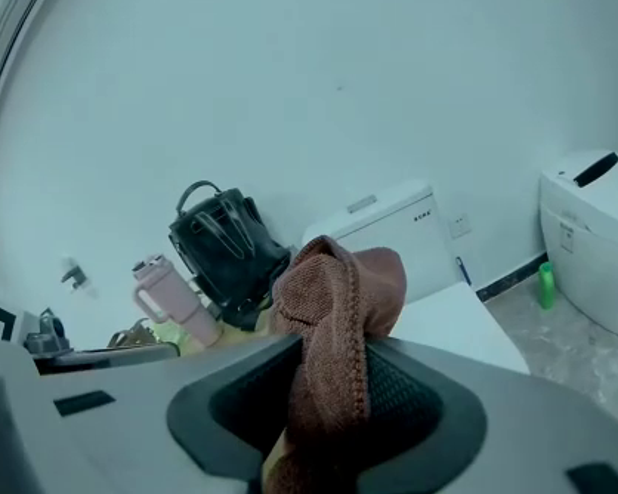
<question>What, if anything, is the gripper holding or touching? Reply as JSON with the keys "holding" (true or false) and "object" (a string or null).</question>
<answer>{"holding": true, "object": "brown cloth"}</answer>
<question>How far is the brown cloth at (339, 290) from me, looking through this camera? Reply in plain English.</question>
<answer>9.8 cm from the camera.</answer>
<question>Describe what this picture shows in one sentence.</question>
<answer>A gripper holds a bunched-up brown cloth in a bathroom-like room, with a white toilet, a black bag, a pink tumbler with a handle and a green bottle in the background.</answer>
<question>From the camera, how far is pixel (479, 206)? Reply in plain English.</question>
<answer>Pixel (479, 206) sits about 66.9 cm away.</answer>
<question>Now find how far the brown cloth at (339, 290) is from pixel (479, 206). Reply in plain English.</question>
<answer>I'd say 84.7 cm.</answer>
